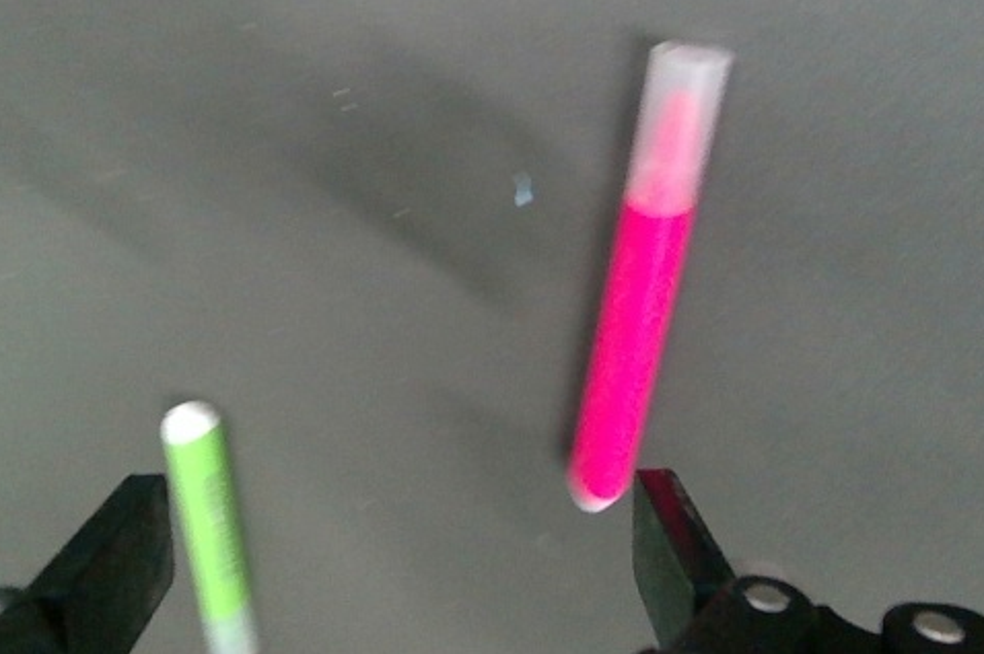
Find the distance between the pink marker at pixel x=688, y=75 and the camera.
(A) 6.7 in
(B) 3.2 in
A
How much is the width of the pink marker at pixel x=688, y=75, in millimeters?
16 mm
